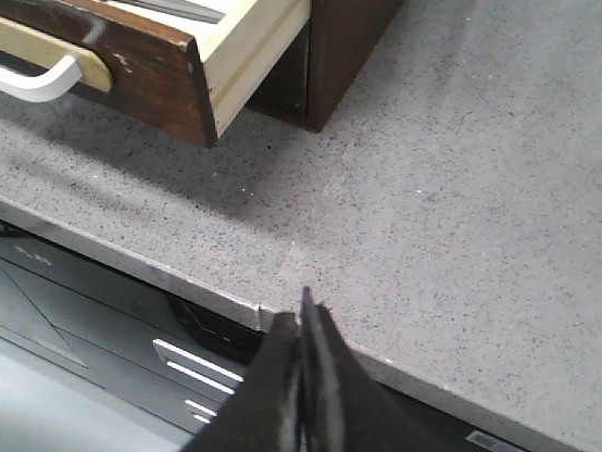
Which is farther out, the spot at pixel x=172, y=294 or the spot at pixel x=346, y=249?
spot at pixel x=172, y=294
Which is farther out, the spot at pixel x=155, y=288 or the spot at pixel x=110, y=26?
spot at pixel x=155, y=288
The spot at pixel x=147, y=54: less than 20 in from camera?
yes
what's the real distance the spot at pixel x=147, y=54 to the spot at pixel x=155, y=288
I need it in inches.
10.2
